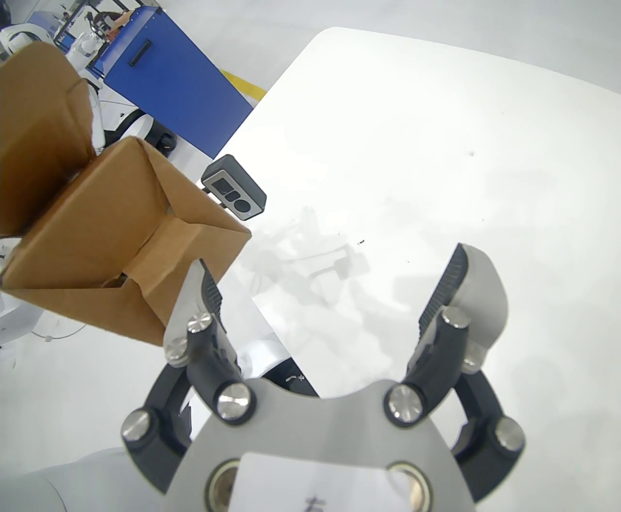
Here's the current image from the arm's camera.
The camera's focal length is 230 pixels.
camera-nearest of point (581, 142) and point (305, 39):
point (581, 142)
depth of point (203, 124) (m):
1.267
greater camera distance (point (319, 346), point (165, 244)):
point (319, 346)
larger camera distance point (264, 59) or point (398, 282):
point (264, 59)
